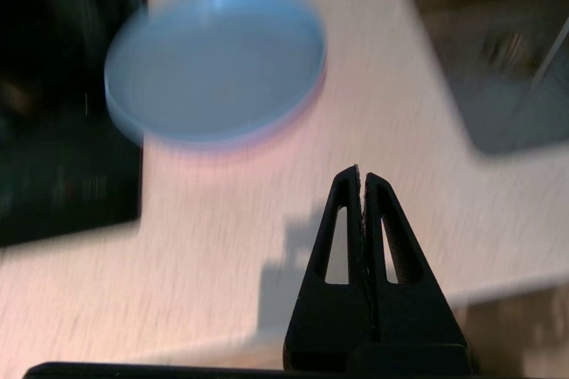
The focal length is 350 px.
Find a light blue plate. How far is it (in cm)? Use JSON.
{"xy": [214, 68], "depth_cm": 32.5}
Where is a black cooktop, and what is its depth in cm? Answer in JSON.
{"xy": [62, 163], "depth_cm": 31.1}
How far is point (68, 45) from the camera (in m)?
0.36
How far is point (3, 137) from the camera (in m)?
0.33
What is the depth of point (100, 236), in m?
0.29
